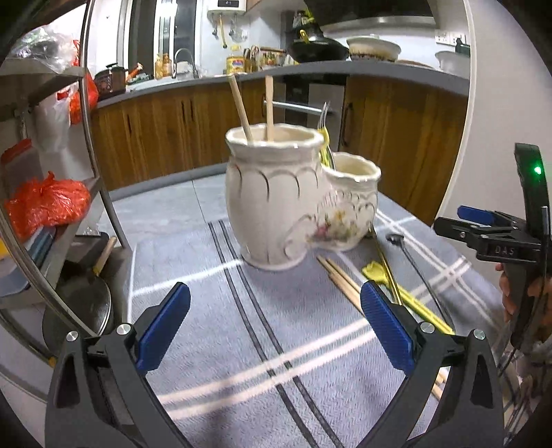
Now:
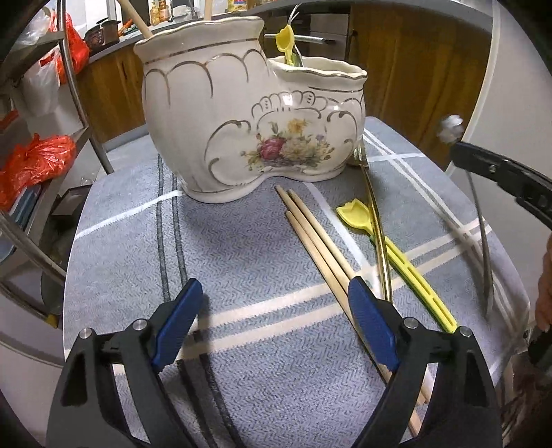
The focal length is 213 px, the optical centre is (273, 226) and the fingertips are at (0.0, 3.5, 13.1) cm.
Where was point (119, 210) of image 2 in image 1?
[183, 273]
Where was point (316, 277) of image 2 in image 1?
[358, 315]
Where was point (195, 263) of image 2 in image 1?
[272, 315]
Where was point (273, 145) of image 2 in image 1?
[322, 228]
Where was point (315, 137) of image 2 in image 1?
[349, 222]
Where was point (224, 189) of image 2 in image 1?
[287, 260]
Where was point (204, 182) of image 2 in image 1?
[275, 256]
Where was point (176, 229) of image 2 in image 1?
[249, 291]
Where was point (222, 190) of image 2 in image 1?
[285, 261]
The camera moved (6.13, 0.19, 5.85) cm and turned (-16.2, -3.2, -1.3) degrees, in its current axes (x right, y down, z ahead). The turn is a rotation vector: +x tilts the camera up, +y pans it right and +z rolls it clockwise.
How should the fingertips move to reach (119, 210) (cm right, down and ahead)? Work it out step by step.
In image 1: (183, 273)
Lens distortion: too large to triangulate
Depth ≈ 16.3 cm
Right of the camera ≈ -14.6 cm
Down from the camera ≈ -1.5 cm
From the fingertips = (right, down, depth) - fingertips = (-14.6, -1.5, 16.3) - (0.0, 3.5, 13.1) = (-14.6, -5.0, 3.2) cm
Would closing now pinch that exact spot? no
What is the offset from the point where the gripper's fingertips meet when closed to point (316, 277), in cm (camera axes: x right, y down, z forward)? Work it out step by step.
In image 1: (358, 315)
Lens distortion: too large to triangulate
Depth ≈ 12.8 cm
Right of the camera ≈ 2.7 cm
Down from the camera ≈ 3.2 cm
From the fingertips = (right, down, depth) - fingertips = (2.7, 3.2, 12.8) - (0.0, 3.5, 13.1) = (2.7, -0.3, -0.3) cm
Would closing now pinch that exact spot? maybe
